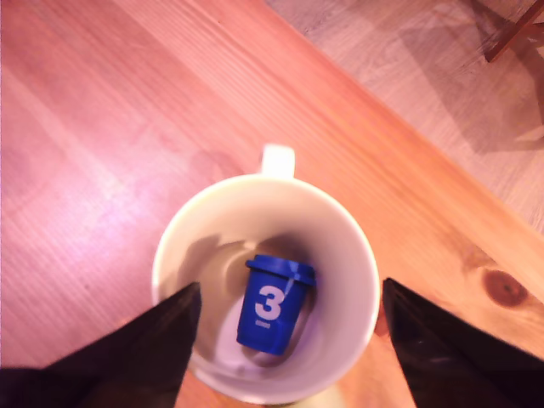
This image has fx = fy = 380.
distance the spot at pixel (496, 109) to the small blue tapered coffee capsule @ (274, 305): 1366 mm
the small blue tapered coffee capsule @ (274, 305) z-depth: 173 mm
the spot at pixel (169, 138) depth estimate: 235 mm
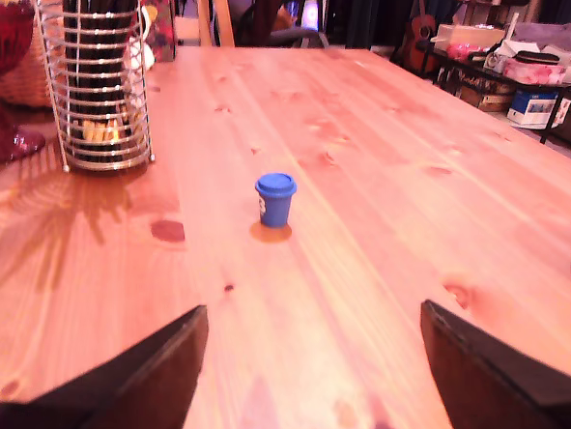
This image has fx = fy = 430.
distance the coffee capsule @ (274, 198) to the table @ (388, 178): 179 mm
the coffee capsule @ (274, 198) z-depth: 369 mm
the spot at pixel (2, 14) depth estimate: 405 mm
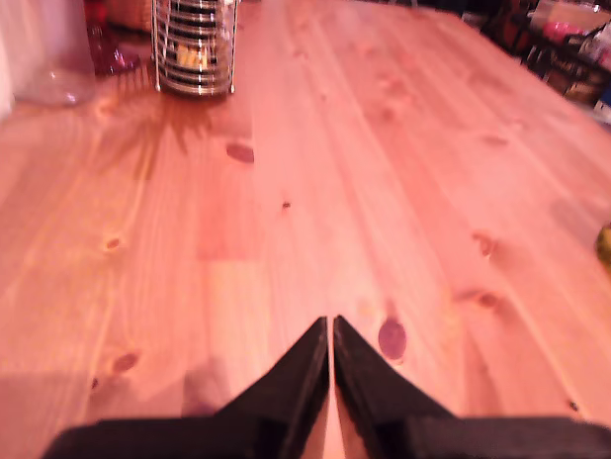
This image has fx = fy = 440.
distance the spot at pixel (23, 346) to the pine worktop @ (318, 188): 256 mm
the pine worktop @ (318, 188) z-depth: 413 mm
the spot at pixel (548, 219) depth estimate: 431 mm
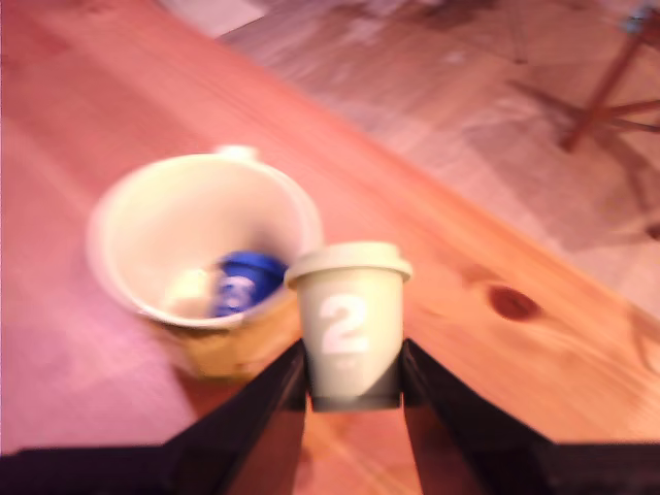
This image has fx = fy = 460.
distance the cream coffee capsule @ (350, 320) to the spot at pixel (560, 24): 2189 mm
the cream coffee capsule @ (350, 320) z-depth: 115 mm
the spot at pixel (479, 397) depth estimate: 93 mm
